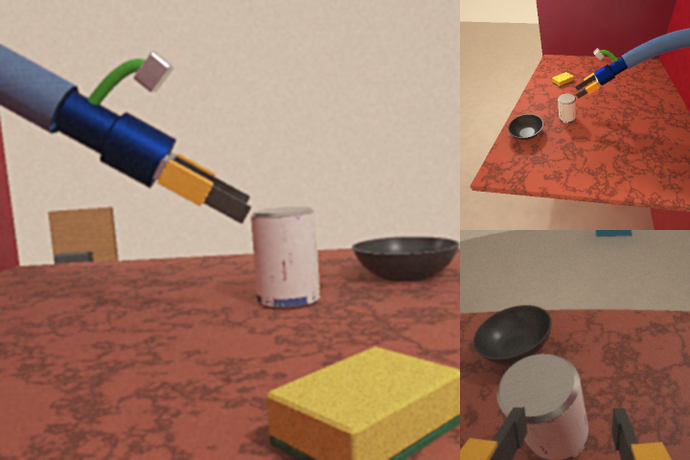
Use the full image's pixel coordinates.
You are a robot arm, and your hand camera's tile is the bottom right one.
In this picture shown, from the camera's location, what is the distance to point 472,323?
0.467 m

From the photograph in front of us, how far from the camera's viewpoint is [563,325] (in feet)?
1.374

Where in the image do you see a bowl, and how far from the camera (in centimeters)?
(512, 333), 41.1 centimeters

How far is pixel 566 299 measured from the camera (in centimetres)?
196.4

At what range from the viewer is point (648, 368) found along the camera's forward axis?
0.322m

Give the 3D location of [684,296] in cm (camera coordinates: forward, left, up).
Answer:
(179.9, -95.5, 41.9)

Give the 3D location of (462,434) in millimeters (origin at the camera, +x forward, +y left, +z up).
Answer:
(273, 157, -124)

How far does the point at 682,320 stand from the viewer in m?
0.389

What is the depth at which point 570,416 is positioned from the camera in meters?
0.180

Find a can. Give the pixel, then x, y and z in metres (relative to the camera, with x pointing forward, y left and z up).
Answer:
[547,405], at (0.171, 0.021, -0.046)

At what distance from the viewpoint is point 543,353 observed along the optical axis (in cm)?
37.2

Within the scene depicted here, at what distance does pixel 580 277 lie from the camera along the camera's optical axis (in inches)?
87.80
